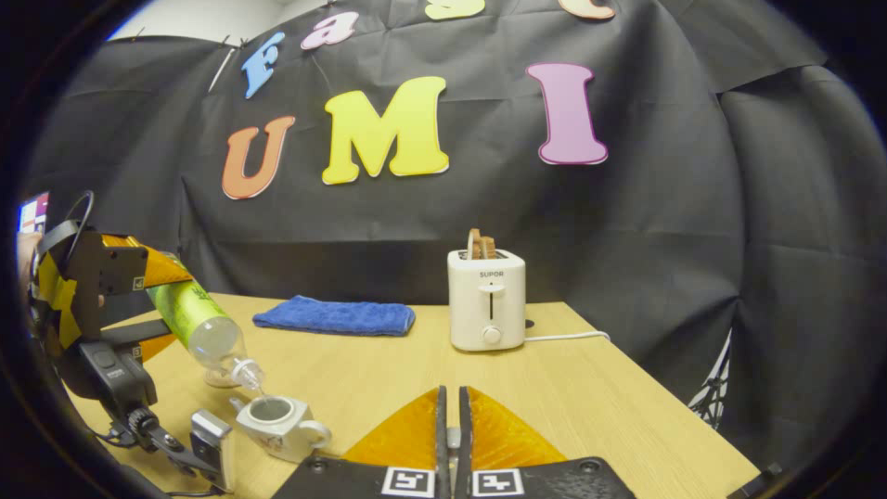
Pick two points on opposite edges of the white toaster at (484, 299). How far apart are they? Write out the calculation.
Physical span ≈ 12.1 cm
Edge pixels: (449, 300), (524, 299)
Span in the image = √((524 − 449)² + (300 − 299)²) = 75 px
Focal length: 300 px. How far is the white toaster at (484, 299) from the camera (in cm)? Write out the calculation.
Depth = focal length × physical span ÷ span in the image = 300 × 12.1 ÷ 75 = 48.4 cm
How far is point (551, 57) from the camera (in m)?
0.567
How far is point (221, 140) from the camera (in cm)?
76.4
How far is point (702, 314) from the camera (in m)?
0.544
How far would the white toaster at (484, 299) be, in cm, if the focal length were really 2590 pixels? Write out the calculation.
Depth = focal length × physical span ÷ span in the image = 2590 × 12.1 ÷ 75 = 417.9 cm
